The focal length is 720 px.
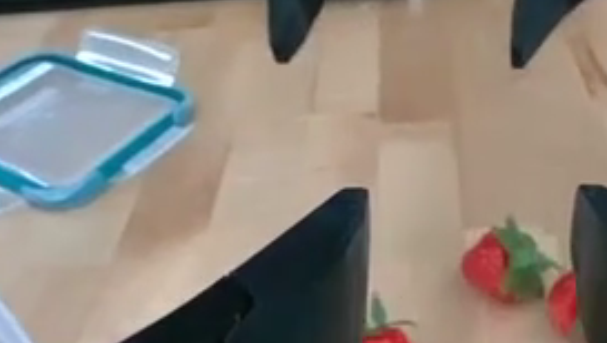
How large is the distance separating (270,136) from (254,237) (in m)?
0.090

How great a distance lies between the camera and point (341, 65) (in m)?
0.525

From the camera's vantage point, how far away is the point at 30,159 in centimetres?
47.7

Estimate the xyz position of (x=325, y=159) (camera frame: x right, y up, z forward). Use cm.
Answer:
(1.5, 0.8, 44.3)

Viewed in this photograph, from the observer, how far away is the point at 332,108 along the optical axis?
0.485 metres

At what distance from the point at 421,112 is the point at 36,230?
238 millimetres

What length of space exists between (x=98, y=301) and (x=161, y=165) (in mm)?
106

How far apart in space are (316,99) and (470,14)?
0.160m

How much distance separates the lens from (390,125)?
46.0cm

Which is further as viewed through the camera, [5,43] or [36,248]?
[5,43]

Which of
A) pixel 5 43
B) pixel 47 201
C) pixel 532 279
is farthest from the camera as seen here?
pixel 5 43

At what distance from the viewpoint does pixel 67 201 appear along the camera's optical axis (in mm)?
439

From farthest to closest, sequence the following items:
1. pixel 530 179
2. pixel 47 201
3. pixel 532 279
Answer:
pixel 47 201, pixel 530 179, pixel 532 279

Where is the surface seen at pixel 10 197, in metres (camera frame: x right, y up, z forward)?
(-0.170, -0.013, 0.454)

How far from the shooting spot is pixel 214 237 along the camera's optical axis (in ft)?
1.329

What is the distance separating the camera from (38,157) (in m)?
0.478

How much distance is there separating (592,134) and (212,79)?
0.887 ft

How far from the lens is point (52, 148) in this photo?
0.483 meters

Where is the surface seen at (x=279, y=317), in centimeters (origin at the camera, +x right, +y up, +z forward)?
(-0.2, -1.3, 6.9)

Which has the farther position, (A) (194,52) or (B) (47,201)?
(A) (194,52)

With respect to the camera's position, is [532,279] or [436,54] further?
[436,54]

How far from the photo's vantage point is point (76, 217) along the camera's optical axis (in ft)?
1.432
